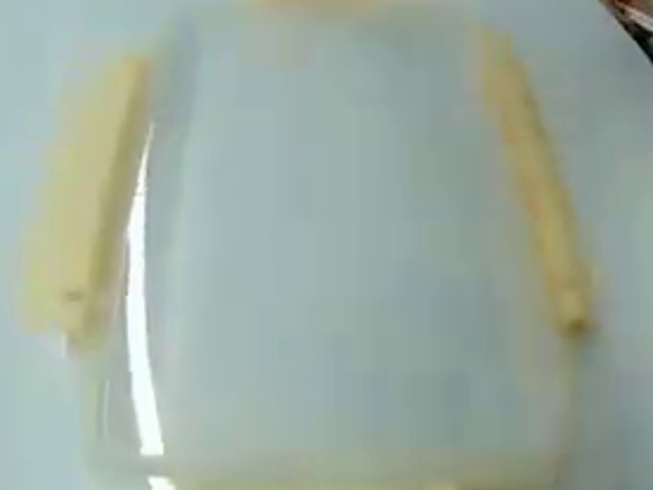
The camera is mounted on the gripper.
[request] Say the depth of the storage box located at column 325, row 237. In cm, please.
[reply] 17.8 centimeters
[request] What's the distance to the point at column 628, row 221 from the camera position, in cm?
[reply] 18.5 centimeters
[request] Could you estimate how far the point at column 1, row 10 is from the camera, in cm?
[reply] 28.5 centimeters
[request] Tell me the distance between the camera and the point at column 509, row 472. In cm, please.
[reply] 13.6 centimeters
[request] Measure the point at column 509, row 472 to the storage box located at column 325, row 237, straight line. In cm, please.
[reply] 10.1 centimeters
[request] What's the distance from my viewpoint to the point at column 516, row 398, in cm?
[reply] 14.7 centimeters
[request] Can you tell me which is farther away, the point at column 29, row 221 or the point at column 13, row 439?
[reply] The point at column 29, row 221
